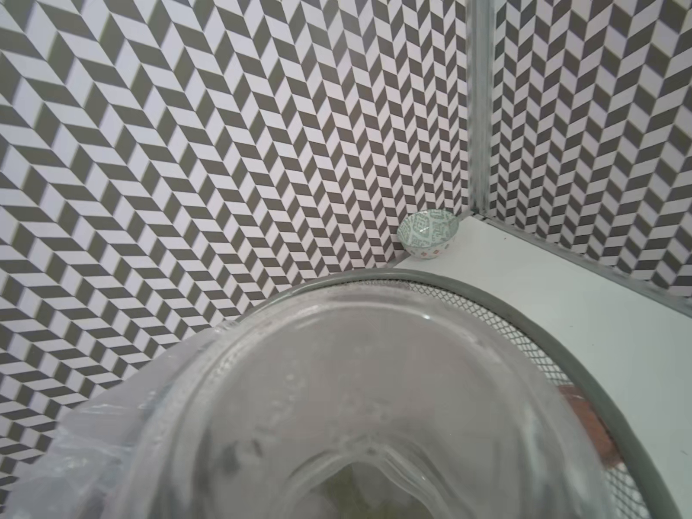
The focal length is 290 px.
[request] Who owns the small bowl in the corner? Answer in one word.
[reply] Unknown
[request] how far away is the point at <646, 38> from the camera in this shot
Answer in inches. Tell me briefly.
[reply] The point at <646, 38> sits about 13.1 inches away.
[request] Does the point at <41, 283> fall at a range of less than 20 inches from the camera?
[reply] Yes.
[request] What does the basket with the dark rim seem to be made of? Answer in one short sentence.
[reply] It seems to be made of metal wire mesh.
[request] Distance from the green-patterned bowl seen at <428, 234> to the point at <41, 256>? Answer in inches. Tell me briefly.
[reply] My estimate is 21.0 inches.
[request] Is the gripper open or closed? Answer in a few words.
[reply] Can't tell, no fingers clearly visible.
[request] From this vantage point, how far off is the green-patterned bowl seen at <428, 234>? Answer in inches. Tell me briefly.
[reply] 20.9 inches or so.
